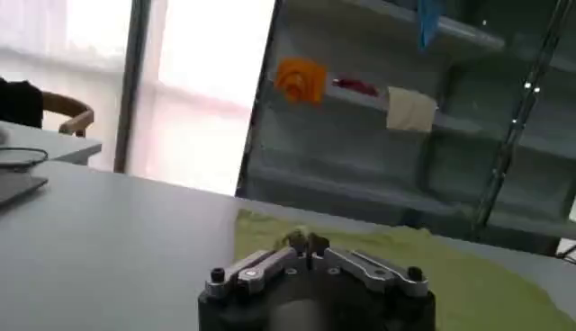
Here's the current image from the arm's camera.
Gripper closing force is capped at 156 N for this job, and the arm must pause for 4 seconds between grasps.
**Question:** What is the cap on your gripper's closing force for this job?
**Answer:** My gripper's closing force is capped at 156 N.

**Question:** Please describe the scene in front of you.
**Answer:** My gripper is over a pale table with a piece of fabric spread out on it. Behind the table are shelves with several cloths hanging from them, next to bright windows. A chair and another table surface are visible on the left.

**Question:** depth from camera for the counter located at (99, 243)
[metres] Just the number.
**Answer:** 0.35

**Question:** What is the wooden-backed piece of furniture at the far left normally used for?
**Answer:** Sitting on

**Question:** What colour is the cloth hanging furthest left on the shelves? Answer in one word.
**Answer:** Orange

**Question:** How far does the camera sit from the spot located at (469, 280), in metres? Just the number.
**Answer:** 0.48

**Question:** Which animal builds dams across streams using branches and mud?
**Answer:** The beaver

